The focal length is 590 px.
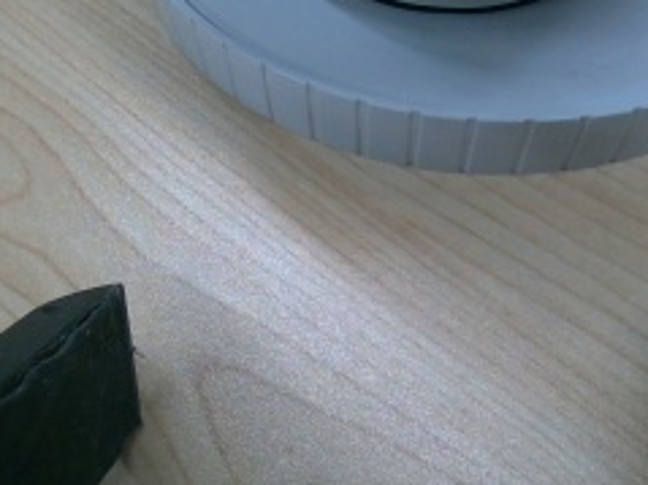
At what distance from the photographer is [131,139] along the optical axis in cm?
12.5

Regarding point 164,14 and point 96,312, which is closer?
point 96,312

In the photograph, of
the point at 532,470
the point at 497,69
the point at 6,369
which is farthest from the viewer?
the point at 497,69

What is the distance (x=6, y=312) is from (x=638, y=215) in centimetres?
11.6

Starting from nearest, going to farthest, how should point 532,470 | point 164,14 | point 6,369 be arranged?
point 6,369 < point 532,470 < point 164,14

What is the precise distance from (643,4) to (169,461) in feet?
0.406

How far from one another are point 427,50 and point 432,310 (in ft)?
0.167

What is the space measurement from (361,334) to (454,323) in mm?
16

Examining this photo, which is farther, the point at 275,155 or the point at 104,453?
the point at 275,155

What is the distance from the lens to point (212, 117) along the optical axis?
12.6 cm

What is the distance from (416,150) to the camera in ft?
0.368

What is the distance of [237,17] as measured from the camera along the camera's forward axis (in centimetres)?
12.2

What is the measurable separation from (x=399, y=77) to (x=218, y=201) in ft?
0.137

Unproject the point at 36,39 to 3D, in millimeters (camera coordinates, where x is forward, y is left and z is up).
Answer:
(141, 65, 46)

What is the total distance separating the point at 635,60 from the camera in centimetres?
10.9

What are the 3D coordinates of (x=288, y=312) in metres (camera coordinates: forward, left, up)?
(0.103, 0.006, -0.012)

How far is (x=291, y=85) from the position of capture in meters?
0.112

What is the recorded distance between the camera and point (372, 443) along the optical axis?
9.1cm

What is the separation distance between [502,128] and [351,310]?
0.042 metres

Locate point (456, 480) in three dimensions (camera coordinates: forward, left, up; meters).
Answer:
(0.087, -0.020, -0.036)

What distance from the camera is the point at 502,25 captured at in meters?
0.117

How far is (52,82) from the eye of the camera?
13.4 centimetres

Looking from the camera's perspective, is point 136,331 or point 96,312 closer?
point 96,312
